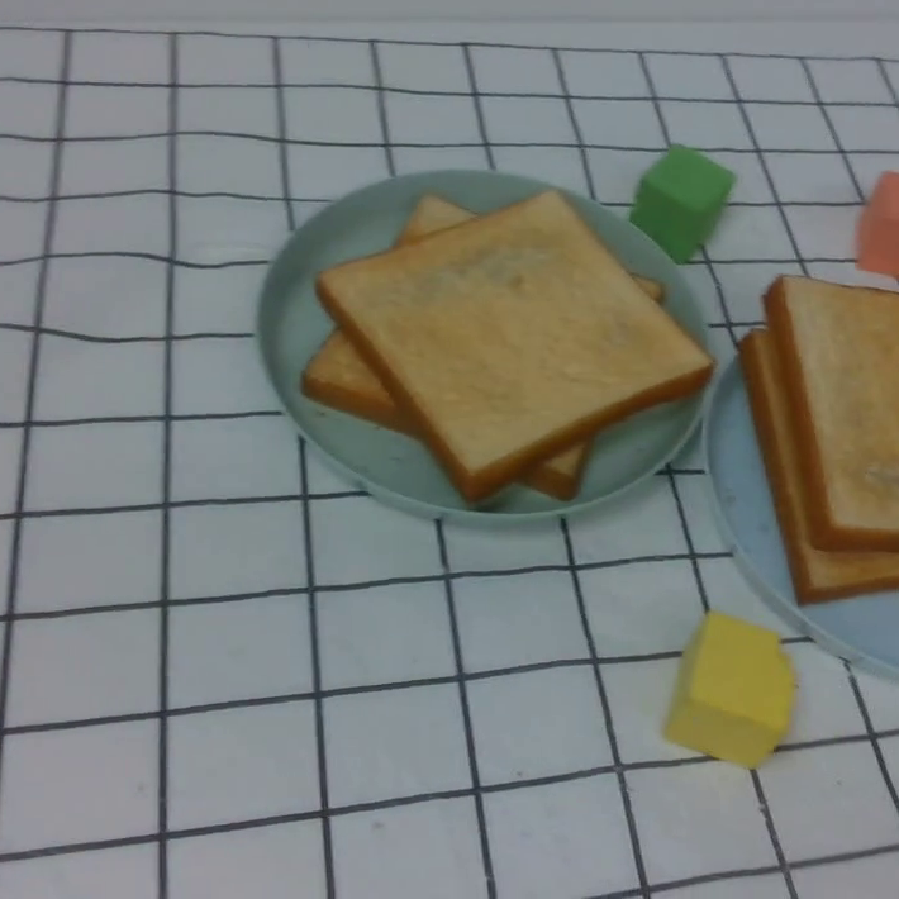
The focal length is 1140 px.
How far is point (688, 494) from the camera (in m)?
0.456
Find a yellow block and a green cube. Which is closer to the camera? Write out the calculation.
Yellow block: pixel (733, 685), depth ~ 37.2 cm
Green cube: pixel (683, 191), depth ~ 50.9 cm
Compare the depths: 37.2 < 50.9
Closer: yellow block
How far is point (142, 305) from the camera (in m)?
0.457
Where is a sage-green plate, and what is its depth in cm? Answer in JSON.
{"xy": [384, 460], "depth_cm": 43.4}
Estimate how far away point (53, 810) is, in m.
0.344
